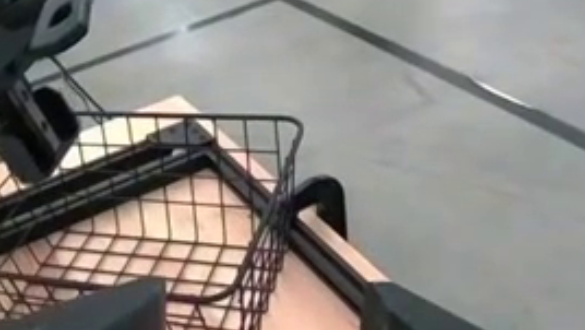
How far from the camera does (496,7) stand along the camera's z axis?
309.0 centimetres

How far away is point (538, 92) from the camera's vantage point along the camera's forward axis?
252.0 cm

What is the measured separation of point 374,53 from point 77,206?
2277 millimetres

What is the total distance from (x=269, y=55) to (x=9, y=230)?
2.325m

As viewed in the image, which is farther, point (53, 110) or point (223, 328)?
point (223, 328)

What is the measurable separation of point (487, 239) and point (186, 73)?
1.473 metres

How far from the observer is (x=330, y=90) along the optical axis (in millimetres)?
2663

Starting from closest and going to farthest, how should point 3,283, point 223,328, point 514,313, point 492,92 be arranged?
point 223,328 → point 3,283 → point 514,313 → point 492,92

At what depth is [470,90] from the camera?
2562 mm

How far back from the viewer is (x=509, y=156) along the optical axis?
2228mm

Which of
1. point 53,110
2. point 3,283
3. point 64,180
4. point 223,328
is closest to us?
point 53,110

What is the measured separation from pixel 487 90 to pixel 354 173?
64.3cm

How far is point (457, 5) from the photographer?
3.155 meters

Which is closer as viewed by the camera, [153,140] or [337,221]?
[337,221]

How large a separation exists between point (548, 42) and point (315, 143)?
1048 mm

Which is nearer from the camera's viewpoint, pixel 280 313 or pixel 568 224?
pixel 280 313

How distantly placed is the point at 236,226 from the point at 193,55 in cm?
243.9

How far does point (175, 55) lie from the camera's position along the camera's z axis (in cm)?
305.8

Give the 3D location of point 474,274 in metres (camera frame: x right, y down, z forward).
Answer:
(0.445, 0.273, 1.825)

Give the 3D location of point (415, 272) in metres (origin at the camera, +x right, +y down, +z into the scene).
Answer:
(0.305, 0.272, 1.845)

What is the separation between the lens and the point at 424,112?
2485 millimetres

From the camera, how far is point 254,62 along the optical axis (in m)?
2.913

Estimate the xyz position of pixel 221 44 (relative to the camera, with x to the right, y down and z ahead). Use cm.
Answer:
(-31.6, -52.0, 308.6)
